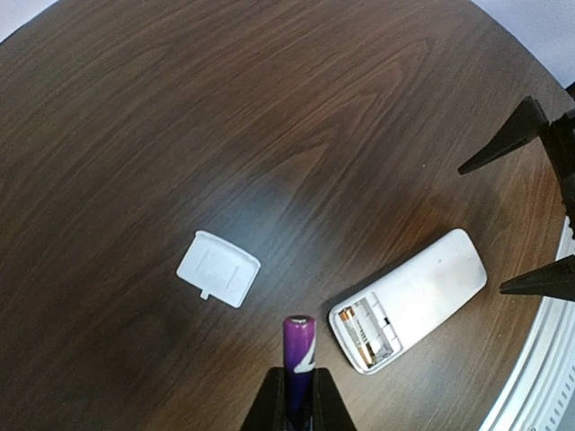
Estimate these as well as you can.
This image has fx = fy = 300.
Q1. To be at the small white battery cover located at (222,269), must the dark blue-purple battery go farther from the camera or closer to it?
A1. farther

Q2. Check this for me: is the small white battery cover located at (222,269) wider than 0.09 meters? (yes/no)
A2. no

